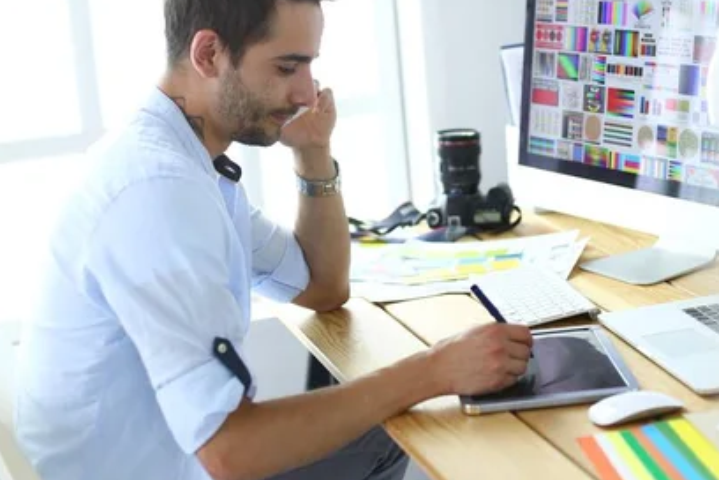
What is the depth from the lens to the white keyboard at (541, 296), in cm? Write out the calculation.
Edges: (470, 286), (597, 311)
True size parallel to the image plane ≈ 18.4 cm
Apparent size = √((597 - 470)² + (311 - 286)²) = 129 px
Focal length ≈ 1230 px
Depth = focal length · true size / apparent size = 1230 · 18.4 / 129 = 175.4 cm
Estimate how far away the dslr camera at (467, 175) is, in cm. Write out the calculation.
Edges: (474, 129), (474, 234)
True size parallel to the image plane ≈ 18.9 cm
Apparent size = 234 - 129 = 105 px
Depth = focal length · true size / apparent size = 1230 · 18.9 / 105 = 221.4 cm
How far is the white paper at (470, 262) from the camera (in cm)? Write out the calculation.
Edges: (351, 273), (582, 255)
True size parallel to the image plane ≈ 37.7 cm
Apparent size = √((582 - 351)² + (273 - 255)²) = 232 px
Depth = focal length · true size / apparent size = 1230 · 37.7 / 232 = 199.9 cm
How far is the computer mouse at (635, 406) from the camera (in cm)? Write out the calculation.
Edges: (588, 418), (675, 398)
True size parallel to the image plane ≈ 9.5 cm
Apparent size = √((675 - 588)² + (418 - 398)²) = 89 px
Depth = focal length · true size / apparent size = 1230 · 9.5 / 89 = 131.3 cm
